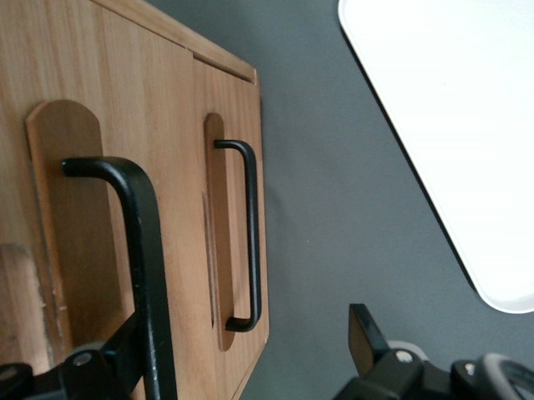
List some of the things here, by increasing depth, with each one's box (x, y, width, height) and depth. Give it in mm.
1. wooden cabinet: [0, 0, 269, 400], 178 mm
2. white tray: [339, 0, 195, 313], 318 mm

